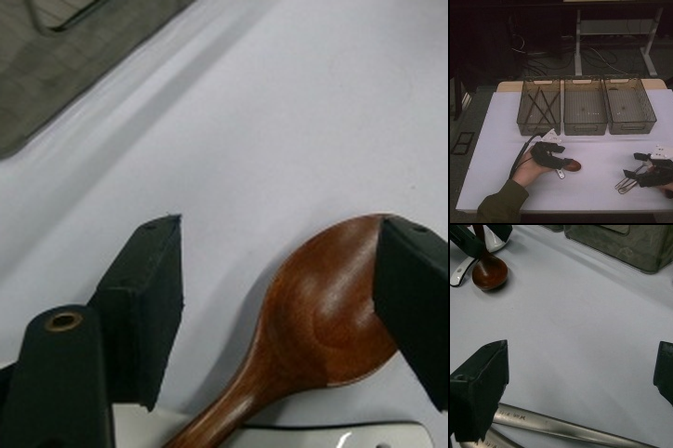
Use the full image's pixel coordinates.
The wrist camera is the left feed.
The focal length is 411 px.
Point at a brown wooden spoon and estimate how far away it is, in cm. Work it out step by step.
Position in the image: (322, 310)
Opposite edges: (260, 319), (355, 381)
Span in the image = √((355 − 260)² + (381 − 319)²) = 113 px
Real span ≈ 2.9 cm
Distance from the camera = focal length × real span ÷ span in the image = 411 × 2.9 ÷ 113 = 10.5 cm
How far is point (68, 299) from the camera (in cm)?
12.5
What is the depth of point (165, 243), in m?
0.09
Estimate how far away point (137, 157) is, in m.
0.15
